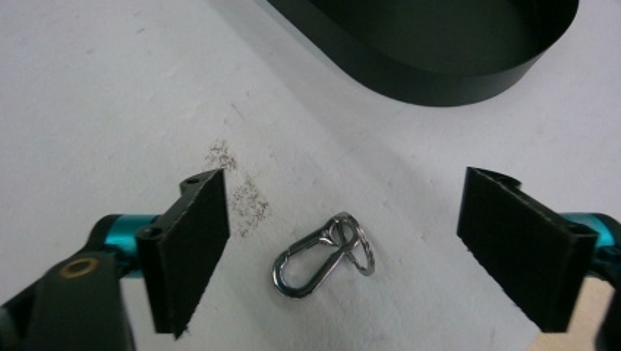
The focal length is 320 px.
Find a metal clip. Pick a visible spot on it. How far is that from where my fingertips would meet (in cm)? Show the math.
Where the fingertips would meet: pixel (335, 193), depth ≈ 11.2 cm
Metal clip: pixel (327, 237), depth ≈ 15.4 cm
Forward = object depth − fingertip depth = 15.4 − 11.2 = 4.2 cm
Right of the fingertips ≈ -0.1 cm
Down from the fingertips ≈ 2.4 cm
Total distance = √(forward² + right² + down²) = √(4.2² + (-0.1)² + 2.4²) = 4.8 cm
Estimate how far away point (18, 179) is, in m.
0.165
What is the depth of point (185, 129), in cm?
17.7
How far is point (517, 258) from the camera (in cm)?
7.7
